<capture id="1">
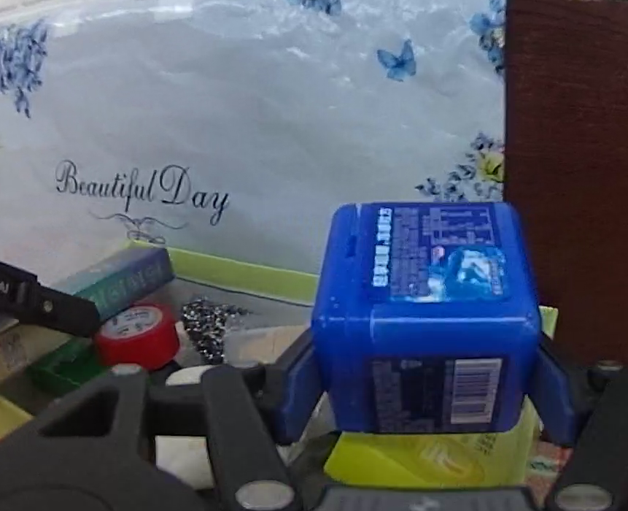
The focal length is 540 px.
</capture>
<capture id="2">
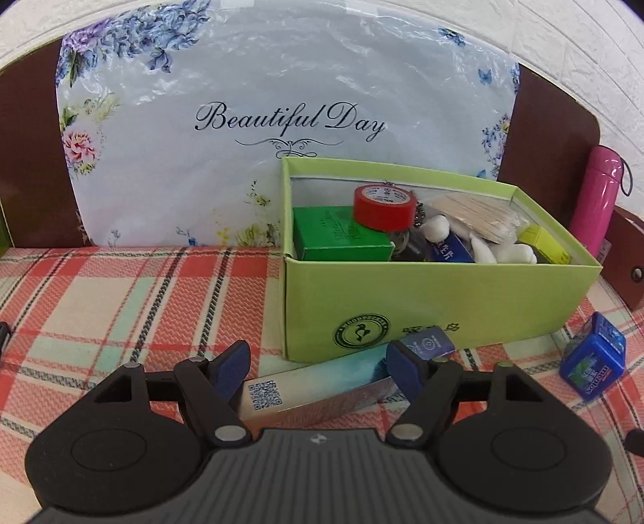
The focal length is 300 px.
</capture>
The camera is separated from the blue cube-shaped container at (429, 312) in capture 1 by 4.4 inches.
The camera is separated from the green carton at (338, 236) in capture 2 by 7.9 inches.
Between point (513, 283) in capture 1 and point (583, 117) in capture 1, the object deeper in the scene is point (583, 117) in capture 1.
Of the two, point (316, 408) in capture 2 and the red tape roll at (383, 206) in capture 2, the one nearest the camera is point (316, 408) in capture 2.
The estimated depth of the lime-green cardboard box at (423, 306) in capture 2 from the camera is 6.8 inches.
